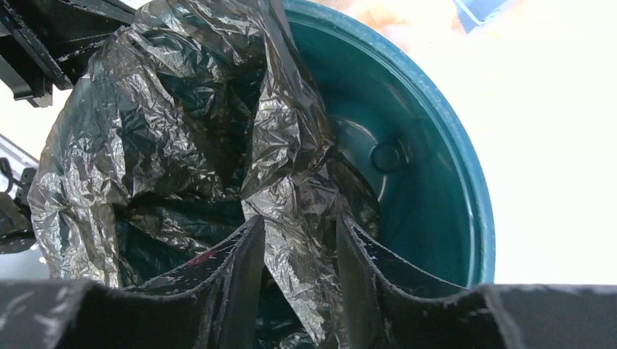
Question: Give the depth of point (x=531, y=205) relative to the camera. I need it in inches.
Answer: 14.5

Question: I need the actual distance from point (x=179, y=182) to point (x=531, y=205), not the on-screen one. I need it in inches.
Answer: 15.3

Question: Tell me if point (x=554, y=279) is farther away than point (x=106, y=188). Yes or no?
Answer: yes

